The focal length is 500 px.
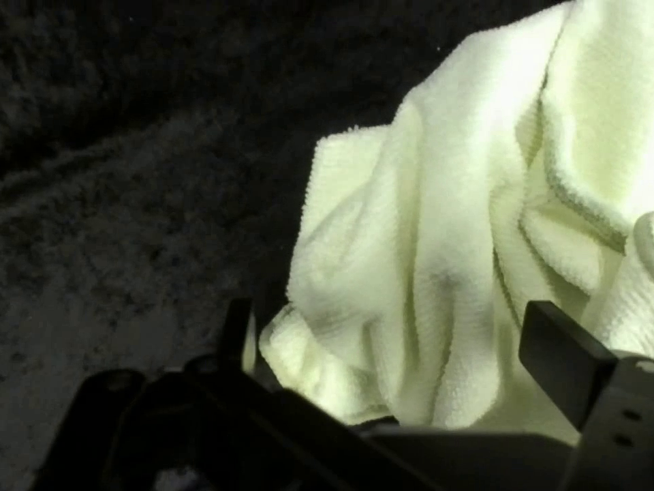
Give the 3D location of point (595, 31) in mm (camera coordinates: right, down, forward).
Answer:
(89, -71, 173)

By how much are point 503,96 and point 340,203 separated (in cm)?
6.3

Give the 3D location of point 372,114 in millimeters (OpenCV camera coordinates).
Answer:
(18, -51, 198)

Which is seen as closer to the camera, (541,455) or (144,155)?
(541,455)

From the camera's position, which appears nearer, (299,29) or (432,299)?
(432,299)

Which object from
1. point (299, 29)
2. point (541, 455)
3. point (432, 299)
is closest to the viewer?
point (541, 455)

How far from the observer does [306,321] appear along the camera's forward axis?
0.569 feet

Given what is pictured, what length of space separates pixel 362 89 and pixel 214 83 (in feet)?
0.19

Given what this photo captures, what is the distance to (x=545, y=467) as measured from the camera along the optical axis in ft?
0.29

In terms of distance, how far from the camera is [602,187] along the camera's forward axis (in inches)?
7.01

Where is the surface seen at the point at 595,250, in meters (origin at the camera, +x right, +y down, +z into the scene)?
(0.089, 0.002, 0.172)

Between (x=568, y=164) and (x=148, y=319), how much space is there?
168 millimetres

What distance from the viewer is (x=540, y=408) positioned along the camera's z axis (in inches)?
6.83

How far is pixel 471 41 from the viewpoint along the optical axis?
0.17 metres

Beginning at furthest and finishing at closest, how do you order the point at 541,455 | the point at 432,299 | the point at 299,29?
the point at 299,29 > the point at 432,299 > the point at 541,455

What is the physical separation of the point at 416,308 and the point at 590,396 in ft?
0.19

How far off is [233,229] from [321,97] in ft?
0.21

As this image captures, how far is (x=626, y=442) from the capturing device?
87 mm

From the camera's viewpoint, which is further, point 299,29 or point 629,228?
point 299,29

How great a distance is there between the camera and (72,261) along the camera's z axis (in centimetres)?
19.8

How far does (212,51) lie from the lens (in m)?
0.19

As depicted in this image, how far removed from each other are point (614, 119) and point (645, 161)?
0.72 inches

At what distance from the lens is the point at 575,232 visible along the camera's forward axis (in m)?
0.17
